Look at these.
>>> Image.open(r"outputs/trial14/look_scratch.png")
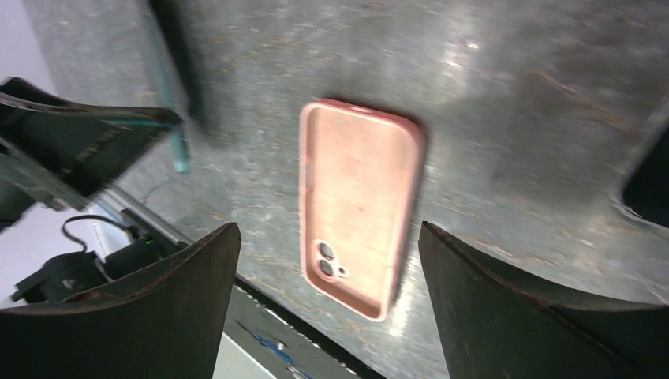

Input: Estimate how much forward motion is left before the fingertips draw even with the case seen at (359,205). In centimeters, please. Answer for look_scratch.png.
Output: The approach-axis offset between the TCP and the case seen at (359,205) is 5.3 cm.
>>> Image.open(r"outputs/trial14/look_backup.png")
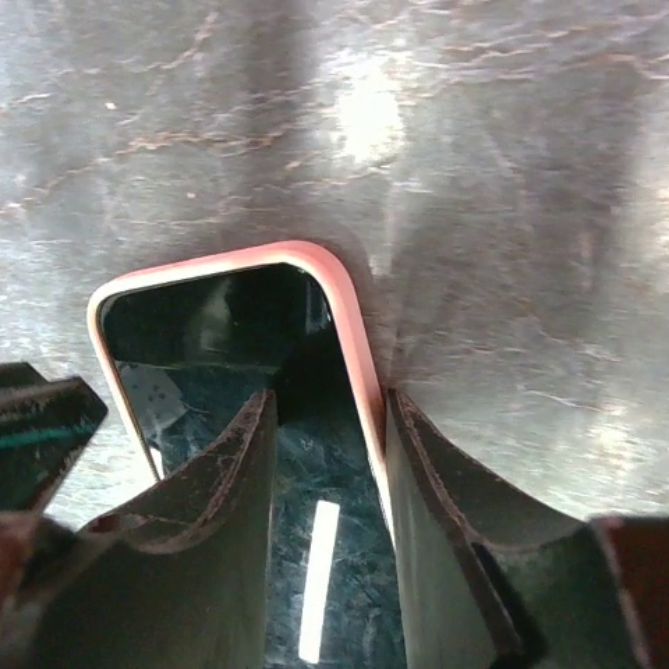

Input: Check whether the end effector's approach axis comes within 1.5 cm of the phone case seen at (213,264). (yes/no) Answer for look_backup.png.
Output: No.
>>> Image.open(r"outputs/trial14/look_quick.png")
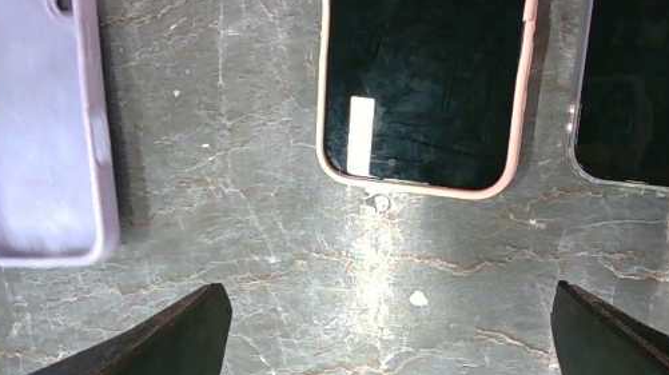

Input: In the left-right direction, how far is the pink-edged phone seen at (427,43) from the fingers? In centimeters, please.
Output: Laterally, the pink-edged phone seen at (427,43) lies away from the gripper tips by 1.4 cm to the right.
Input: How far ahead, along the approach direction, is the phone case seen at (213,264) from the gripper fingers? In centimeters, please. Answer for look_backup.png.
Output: Along the gripper's pointing direction, the phone case seen at (213,264) lies ahead of the fingertips by 2.8 cm.
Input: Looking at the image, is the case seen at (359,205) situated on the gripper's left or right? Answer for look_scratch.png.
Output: The lateral correction needed for the case seen at (359,205) is to the right.
